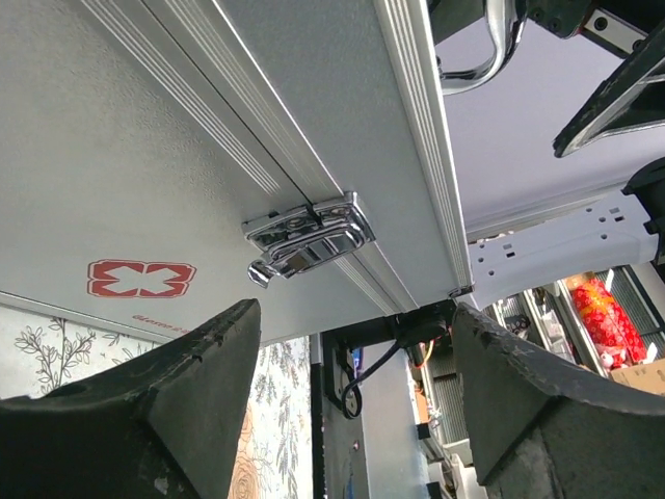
Is pixel column 162, row 221 out past 10 inches from the camera? Yes or no?
Answer:
no
Work out which of pixel column 253, row 36 and pixel column 593, row 212 is closer to the camera.
Answer:
The closer one is pixel column 253, row 36.
Which is closer: pixel column 96, row 300, pixel column 346, row 370?
Answer:
Closer: pixel column 96, row 300
distance from camera to pixel column 395, row 256? [inches] No need to be exact.
Answer:
Somewhere near 7 inches.
What's the camera's distance to pixel column 589, row 396? [inches] No need to be exact.
Answer:
3 inches.
